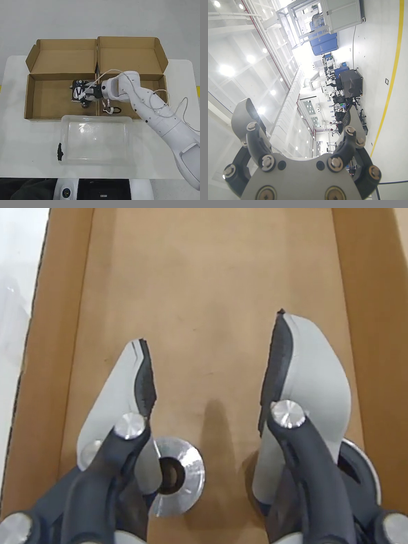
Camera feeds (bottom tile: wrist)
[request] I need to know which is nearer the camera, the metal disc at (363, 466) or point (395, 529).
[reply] point (395, 529)
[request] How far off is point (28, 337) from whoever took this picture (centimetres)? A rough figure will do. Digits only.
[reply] 17
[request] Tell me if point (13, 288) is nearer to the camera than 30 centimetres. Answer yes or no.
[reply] yes
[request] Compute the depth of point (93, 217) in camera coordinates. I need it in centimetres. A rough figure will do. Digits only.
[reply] 25
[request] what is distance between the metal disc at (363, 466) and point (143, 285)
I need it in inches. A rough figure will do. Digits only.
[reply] 7
